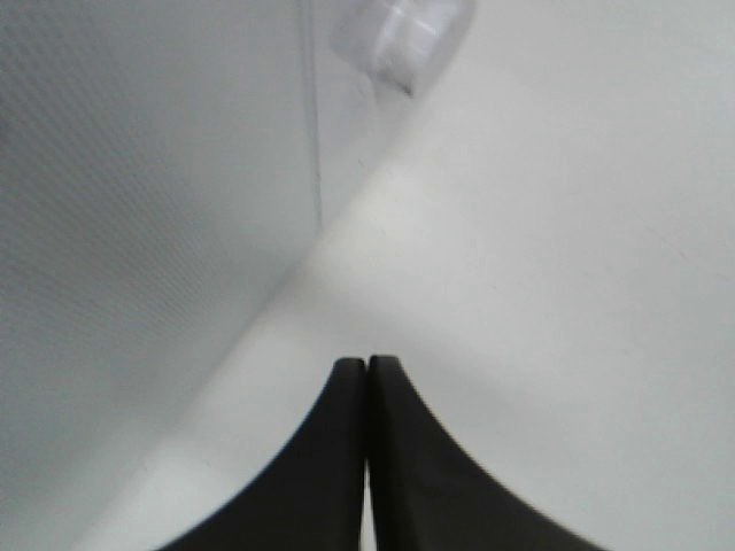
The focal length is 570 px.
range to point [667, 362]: 27 centimeters.
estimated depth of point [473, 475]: 7 centimeters.
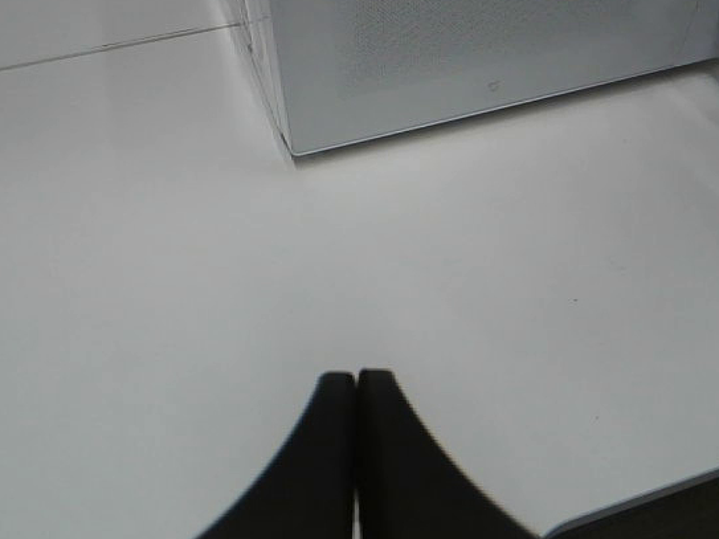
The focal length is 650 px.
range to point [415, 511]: 7 centimeters.
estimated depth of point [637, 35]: 54 centimeters.
